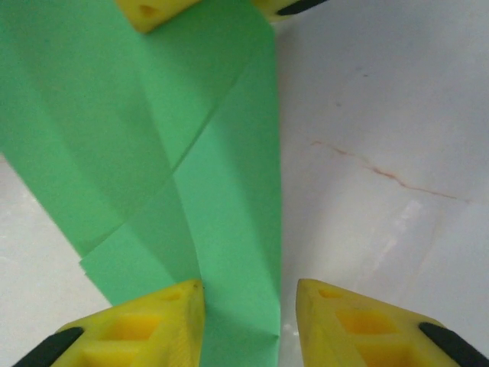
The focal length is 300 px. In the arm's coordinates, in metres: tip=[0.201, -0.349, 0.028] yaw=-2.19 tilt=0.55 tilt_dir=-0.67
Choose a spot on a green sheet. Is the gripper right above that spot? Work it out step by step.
Green sheet: at (141, 138)
Where the gripper would land: (249, 288)
Offset right in the image: about -0.039 m
Offset up in the image: about 0.053 m
Image right, in the arm's axes = (cos(yaw), sin(yaw)) = (cos(-2.19), sin(-2.19)) = (-0.580, -0.814)
Image up, in the arm's axes = (-sin(yaw), cos(yaw)) = (0.814, -0.580)
Move = offset right * image right + offset up * image up = -0.039 * (-0.580, -0.814) + 0.053 * (0.814, -0.580) = (0.066, 0.001) m
Target = tip + move = (0.201, -0.349) + (0.066, 0.001) = (0.267, -0.348) m
Distance to move = sqrt(0.066^2 + 0.001^2) = 0.066 m
Lined up (within 0.02 m)? 0.066 >= 0.02, so no
